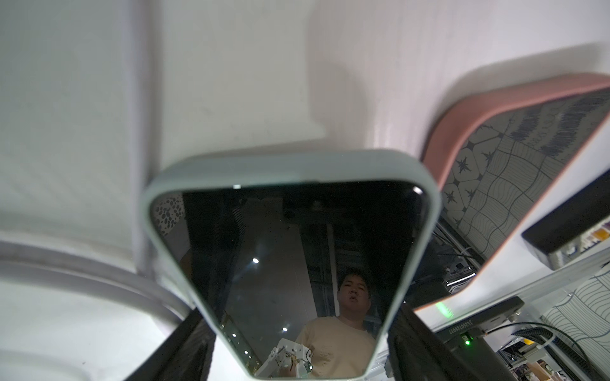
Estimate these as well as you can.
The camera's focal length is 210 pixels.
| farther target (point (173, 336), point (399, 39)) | point (173, 336) |
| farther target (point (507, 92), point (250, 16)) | point (507, 92) |
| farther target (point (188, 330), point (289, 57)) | point (188, 330) |
